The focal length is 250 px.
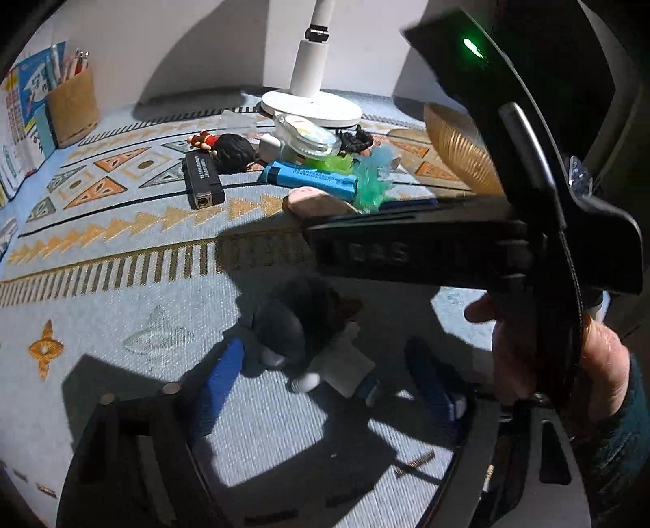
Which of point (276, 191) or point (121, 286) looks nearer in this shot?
point (121, 286)

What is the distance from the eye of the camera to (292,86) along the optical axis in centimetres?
32.0

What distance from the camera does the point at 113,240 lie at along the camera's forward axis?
0.452 feet

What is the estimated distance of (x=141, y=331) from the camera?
0.110 metres

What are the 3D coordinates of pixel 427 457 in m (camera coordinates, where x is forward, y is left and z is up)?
(0.100, -0.059, -0.104)

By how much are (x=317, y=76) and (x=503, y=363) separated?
0.420 m

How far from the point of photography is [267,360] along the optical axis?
10.1cm

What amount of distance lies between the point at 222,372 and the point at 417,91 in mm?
610

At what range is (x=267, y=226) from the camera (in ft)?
0.568

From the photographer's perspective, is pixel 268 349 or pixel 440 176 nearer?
pixel 268 349

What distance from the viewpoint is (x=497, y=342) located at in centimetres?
9.7

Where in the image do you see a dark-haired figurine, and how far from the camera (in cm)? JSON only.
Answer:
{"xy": [309, 337], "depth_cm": 10.3}

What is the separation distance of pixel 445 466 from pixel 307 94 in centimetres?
46.5

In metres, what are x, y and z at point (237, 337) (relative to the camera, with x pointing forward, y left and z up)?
(0.124, 0.045, -0.035)

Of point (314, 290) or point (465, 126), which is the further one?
point (465, 126)

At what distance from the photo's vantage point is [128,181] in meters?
0.176

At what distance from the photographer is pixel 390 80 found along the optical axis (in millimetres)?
393

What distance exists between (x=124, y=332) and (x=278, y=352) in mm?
95
